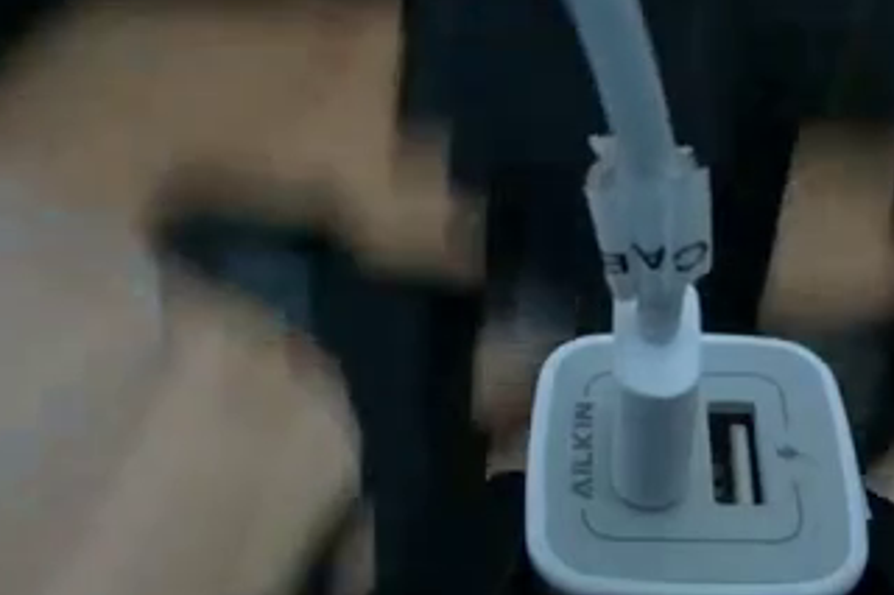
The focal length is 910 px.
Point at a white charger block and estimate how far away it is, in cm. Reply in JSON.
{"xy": [697, 588], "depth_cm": 8.0}
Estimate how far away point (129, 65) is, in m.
0.466
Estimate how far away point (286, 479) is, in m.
0.260
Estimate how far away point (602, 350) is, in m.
0.097
